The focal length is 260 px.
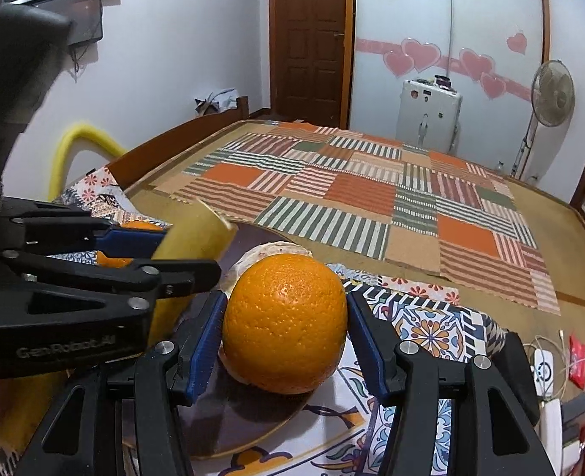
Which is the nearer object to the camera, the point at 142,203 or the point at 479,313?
the point at 479,313

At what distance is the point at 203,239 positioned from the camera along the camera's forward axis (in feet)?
0.447

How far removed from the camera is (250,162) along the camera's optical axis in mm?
827

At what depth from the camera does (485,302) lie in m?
0.400

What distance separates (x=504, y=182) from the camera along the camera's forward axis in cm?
83.7

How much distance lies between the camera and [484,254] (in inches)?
19.75

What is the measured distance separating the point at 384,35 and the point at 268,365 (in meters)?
2.025

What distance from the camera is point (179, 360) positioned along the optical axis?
0.069 meters

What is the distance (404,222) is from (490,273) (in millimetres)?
246

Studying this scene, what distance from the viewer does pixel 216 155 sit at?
0.880 metres

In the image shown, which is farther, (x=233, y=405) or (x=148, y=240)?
(x=148, y=240)

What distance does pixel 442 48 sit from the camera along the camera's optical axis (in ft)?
3.968

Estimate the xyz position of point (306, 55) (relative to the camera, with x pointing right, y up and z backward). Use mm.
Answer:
(153, 1777, -2103)

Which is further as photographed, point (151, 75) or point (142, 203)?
point (151, 75)

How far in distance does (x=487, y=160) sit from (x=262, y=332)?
84.91 inches

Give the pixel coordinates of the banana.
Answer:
(198, 228)

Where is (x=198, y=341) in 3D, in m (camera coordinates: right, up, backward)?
(-0.031, -0.035, -0.079)

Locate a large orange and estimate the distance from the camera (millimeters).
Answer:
(285, 323), 91 millimeters

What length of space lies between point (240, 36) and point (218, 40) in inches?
13.99

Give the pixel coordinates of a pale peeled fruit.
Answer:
[268, 251]
